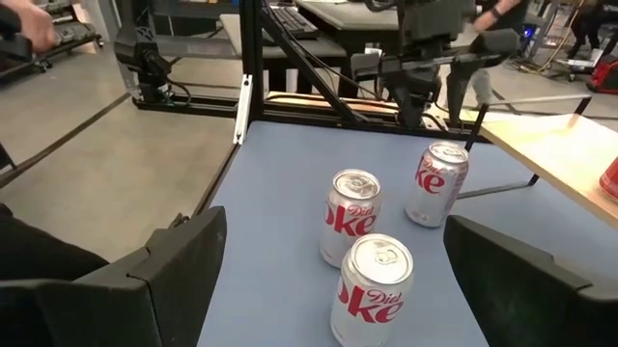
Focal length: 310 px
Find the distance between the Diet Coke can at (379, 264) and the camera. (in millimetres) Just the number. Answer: 271
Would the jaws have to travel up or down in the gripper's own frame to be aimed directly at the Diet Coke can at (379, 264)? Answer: down
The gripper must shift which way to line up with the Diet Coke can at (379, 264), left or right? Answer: right
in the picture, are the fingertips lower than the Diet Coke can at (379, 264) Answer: no
